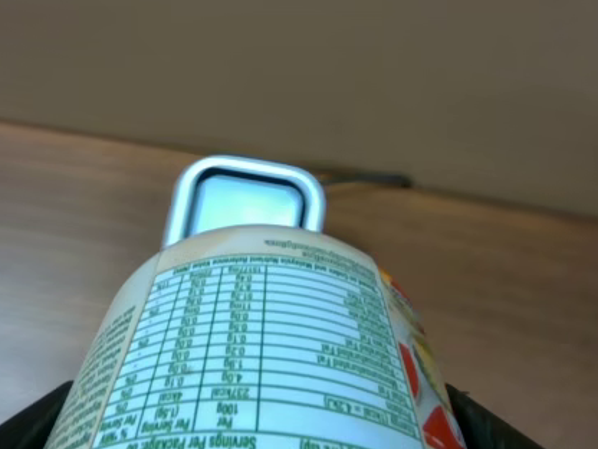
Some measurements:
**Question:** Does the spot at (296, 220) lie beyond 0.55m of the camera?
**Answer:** no

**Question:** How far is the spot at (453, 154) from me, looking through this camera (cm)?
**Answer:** 34.7cm

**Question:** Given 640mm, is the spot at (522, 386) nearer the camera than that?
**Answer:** yes

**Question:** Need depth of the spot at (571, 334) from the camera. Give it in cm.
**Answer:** 35.1cm

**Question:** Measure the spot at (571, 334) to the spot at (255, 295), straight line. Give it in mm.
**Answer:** 351mm

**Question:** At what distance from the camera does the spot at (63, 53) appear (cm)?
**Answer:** 30.9cm

